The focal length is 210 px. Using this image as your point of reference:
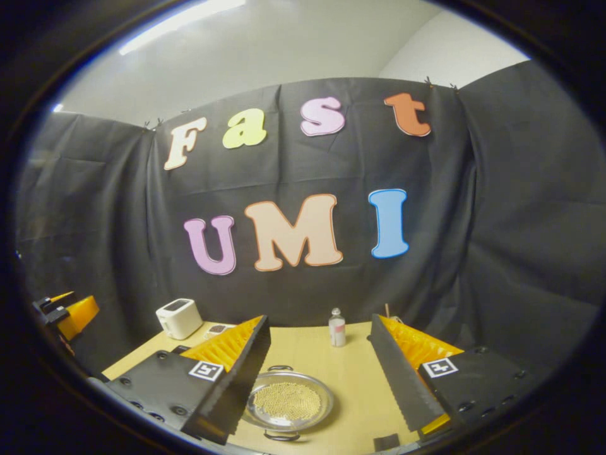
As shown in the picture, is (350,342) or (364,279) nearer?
(350,342)

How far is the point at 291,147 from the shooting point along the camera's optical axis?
81.9 cm

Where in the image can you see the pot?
(288, 402)

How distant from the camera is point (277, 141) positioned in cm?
82.0

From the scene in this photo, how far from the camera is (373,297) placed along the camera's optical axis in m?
0.839

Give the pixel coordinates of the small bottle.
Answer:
(336, 329)

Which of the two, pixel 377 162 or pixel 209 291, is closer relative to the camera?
pixel 377 162

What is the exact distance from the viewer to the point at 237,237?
86.3cm

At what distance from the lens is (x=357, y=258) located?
32.68 inches

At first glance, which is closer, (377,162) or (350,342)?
(350,342)

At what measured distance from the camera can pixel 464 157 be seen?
69.8 centimetres

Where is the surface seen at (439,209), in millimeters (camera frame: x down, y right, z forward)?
(-96, 604, 750)

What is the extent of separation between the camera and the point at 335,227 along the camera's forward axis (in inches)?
32.59

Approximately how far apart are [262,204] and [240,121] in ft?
1.618

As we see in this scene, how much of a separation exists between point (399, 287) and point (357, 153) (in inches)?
27.76

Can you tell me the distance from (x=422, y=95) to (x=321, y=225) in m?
0.978

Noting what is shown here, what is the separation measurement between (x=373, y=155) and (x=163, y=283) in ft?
4.415

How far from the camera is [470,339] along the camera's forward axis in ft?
1.953

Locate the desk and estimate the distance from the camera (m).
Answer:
(350, 379), 0.450 m

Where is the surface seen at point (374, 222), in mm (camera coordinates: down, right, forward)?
(-24, 297, 811)
